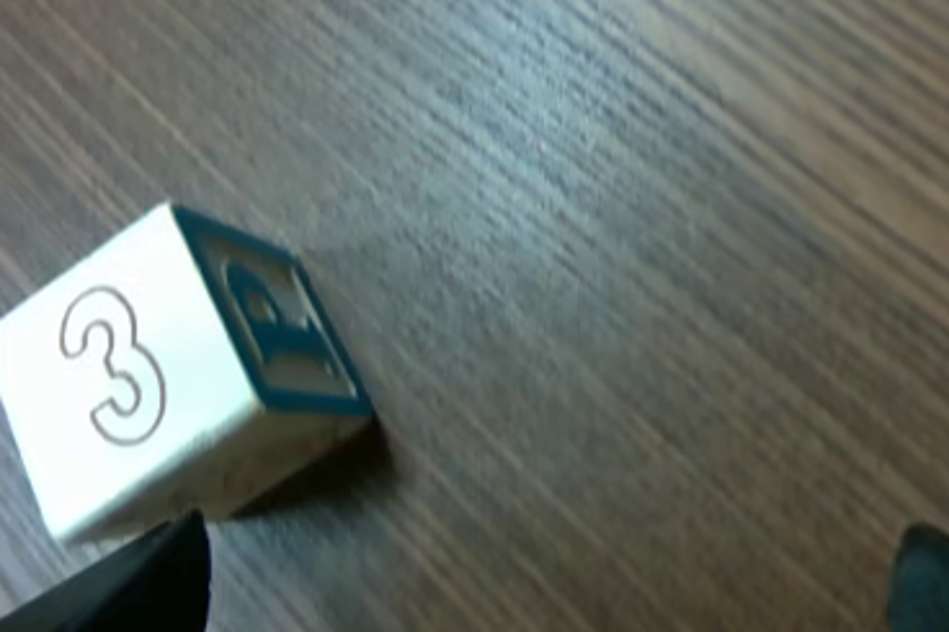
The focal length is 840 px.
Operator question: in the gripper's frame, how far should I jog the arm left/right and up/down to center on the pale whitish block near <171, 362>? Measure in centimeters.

4.3cm to the left, 2.1cm up

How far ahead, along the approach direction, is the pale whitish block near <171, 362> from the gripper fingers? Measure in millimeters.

10mm

